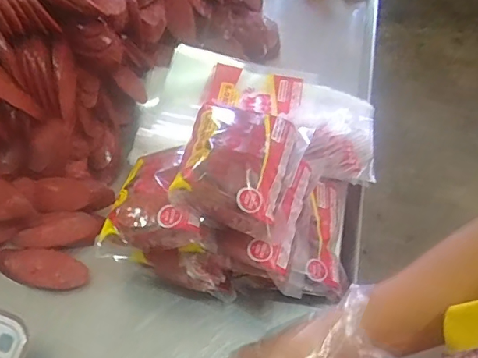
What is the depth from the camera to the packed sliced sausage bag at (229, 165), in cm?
41.8
